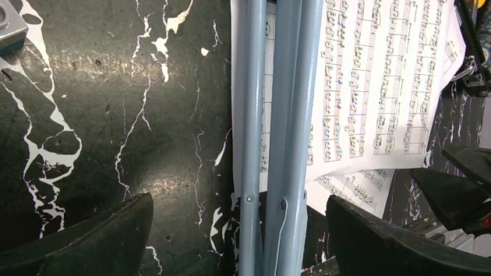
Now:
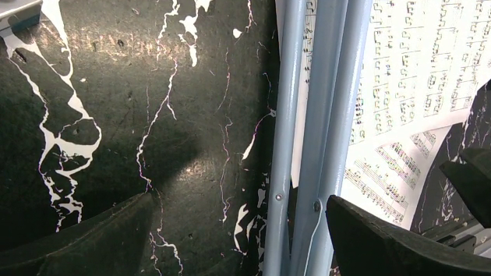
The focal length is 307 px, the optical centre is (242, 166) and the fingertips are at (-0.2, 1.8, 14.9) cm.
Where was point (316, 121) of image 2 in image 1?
[278, 128]
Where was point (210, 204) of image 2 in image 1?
[186, 208]
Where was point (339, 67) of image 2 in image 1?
[295, 82]
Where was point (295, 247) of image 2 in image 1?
[267, 246]
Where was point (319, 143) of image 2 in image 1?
[283, 146]
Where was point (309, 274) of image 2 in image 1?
[280, 271]
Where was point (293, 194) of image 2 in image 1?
[262, 197]
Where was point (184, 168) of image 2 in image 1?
[160, 174]
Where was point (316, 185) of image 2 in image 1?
[281, 185]
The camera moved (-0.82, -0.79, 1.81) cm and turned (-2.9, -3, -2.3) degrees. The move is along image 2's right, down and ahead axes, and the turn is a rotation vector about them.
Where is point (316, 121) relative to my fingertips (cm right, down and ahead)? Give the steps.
Match in image 1: (278, 128)
Lens distortion: small
Without the rotation = (278, 128) rotated by (2.9, 3, 2.3) degrees = (297, 114)
Parallax in x = 297 − 316 = -19 px
Pixels from centre = 297 − 242 = 55 px
Depth = (focal length × move right − pixels from centre × move ahead) ÷ parallax = (307 × (-0.82) − 55 × 1.81) ÷ (-19) = (-251.74 − 99.55) ÷ (-19) = -351.29 ÷ (-19) = 18.5 cm
Right of the camera = (x − centre x) × depth ÷ focal length = (316 − 242) × 18.5 ÷ 307 = 4.5 cm
Down from the camera = (y − centre y) × depth ÷ focal length = (121 − 166) × 18.5 ÷ 307 = -2.7 cm
From the fingertips = (right, down, depth) − fingertips = (4.5, -2.7, 18.5) − (-0.2, 1.8, 14.9) = (4.7, -4.5, 3.6) cm
Between the fingers? no
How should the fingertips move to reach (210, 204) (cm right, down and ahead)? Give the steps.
Match in image 1: (186, 208)
Lens distortion: small
Without the rotation = (186, 208) rotated by (2.9, 3, 2.3) degrees = (201, 190)
Parallax in y = 190 − 204 = -14 px
Pixels from centre = 190 − 166 = 24 px
Depth = (focal length × move down − pixels from centre × move ahead) ÷ parallax = (307 × (-0.79) − 24 × 1.81) ÷ (-14) = (-242.53 − 43.44) ÷ (-14) = -285.97 ÷ (-14) = 20.4 cm
Right of the camera = (x − centre x) × depth ÷ focal length = (210 − 242) × 20.4 ÷ 307 = -2.1 cm
Down from the camera = (y − centre y) × depth ÷ focal length = (204 − 166) × 20.4 ÷ 307 = 2.5 cm
From the fingertips = (right, down, depth) − fingertips = (-2.1, 2.5, 20.4) − (-0.2, 1.8, 14.9) = (-1.9, 0.7, 5.5) cm
Between the fingers? no
